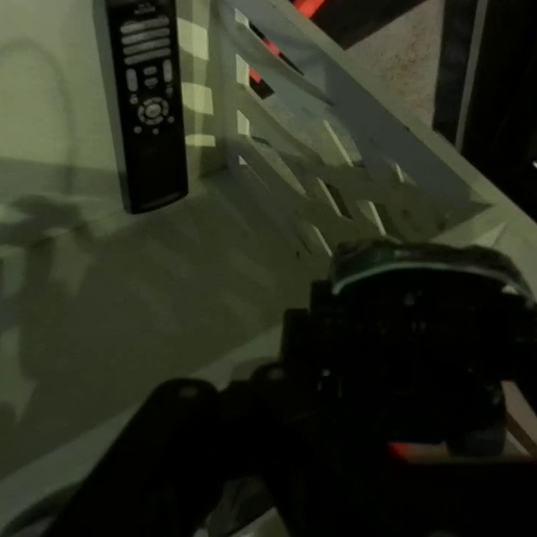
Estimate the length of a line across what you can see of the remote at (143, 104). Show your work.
Real size ≈ 5.7 cm
Edges: (116, 107), (182, 102)
Size in the image = √((182 - 116)² + (107 - 102)²) = 66 px
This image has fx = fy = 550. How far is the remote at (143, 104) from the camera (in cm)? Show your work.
Distance = focal length · real size / size in the image = 550 · 5.7 / 66 = 47.5 cm
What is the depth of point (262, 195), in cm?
57.1
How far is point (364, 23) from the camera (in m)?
0.70
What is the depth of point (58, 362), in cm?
48.9
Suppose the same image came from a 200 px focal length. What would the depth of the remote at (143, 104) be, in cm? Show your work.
Distance = focal length · real size / size in the image = 200 · 5.7 / 66 = 17.3 cm
